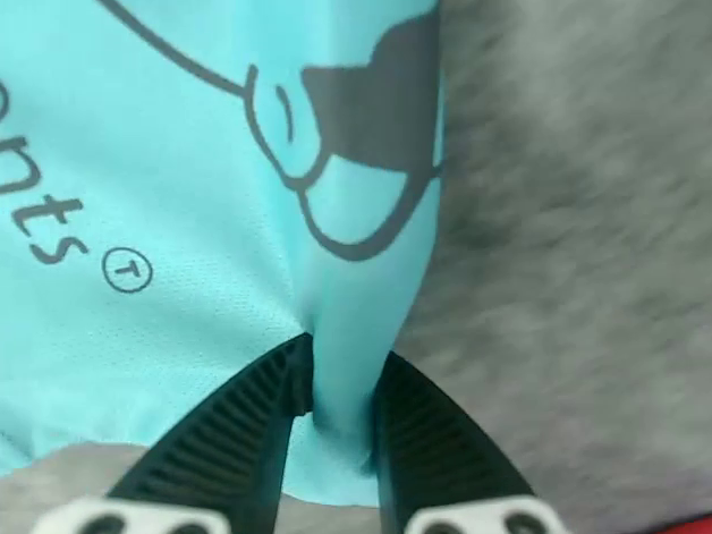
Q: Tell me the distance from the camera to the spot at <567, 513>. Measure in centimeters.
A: 17.6
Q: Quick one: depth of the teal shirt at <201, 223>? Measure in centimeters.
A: 12.7
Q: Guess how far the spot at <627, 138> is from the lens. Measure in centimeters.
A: 11.8
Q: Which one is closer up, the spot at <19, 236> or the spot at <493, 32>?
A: spot at <493, 32>
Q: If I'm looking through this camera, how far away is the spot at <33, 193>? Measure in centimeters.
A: 12.6
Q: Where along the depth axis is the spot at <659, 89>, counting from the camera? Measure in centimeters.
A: 11.3
